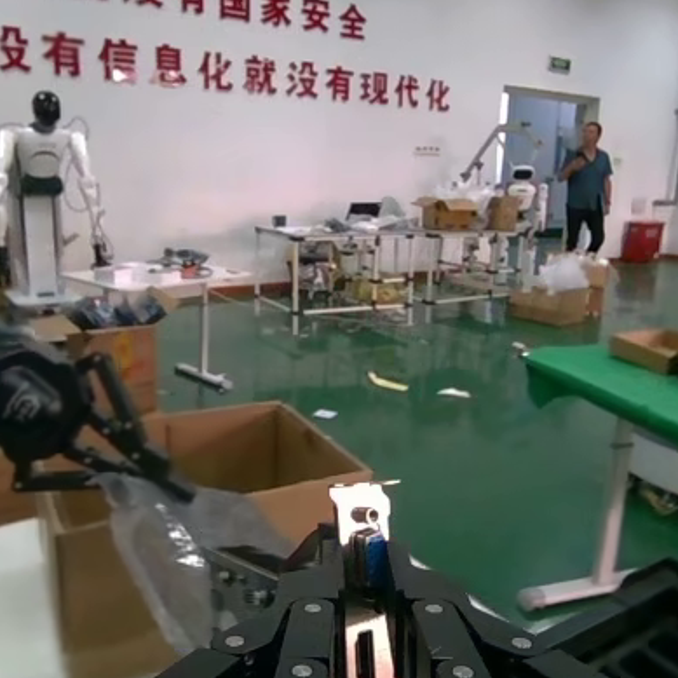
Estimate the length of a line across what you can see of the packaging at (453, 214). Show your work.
Actual size: about 40.1 cm
Endpoints: (422, 214), (476, 214)
Size in the image = 476 - 422 = 54 px
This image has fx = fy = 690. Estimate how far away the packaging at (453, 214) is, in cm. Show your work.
Distance from the camera = focal length * actual size / size in the image = 690 * 40.1 / 54 = 512.4 cm
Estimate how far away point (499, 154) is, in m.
6.67
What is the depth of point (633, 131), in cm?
764.0
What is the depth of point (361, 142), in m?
6.04
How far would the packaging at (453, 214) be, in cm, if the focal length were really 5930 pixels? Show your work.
Distance from the camera = focal length * actual size / size in the image = 5930 * 40.1 / 54 = 4403.6 cm
